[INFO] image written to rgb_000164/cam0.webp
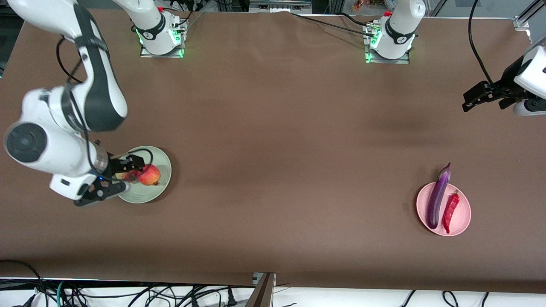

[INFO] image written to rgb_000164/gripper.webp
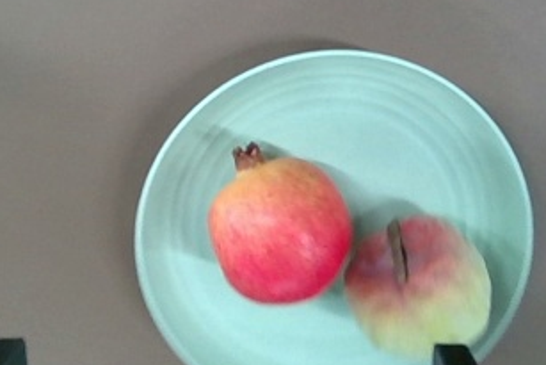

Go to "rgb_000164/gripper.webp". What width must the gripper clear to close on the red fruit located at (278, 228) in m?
0.076 meters
